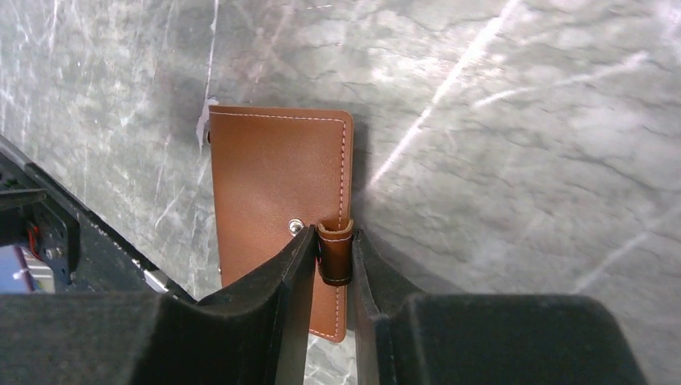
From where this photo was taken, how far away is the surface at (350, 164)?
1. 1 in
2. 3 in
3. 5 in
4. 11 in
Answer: 3.
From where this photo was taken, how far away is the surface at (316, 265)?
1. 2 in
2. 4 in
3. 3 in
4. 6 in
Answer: 4.
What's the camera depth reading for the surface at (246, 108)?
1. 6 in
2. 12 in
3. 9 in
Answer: 1.
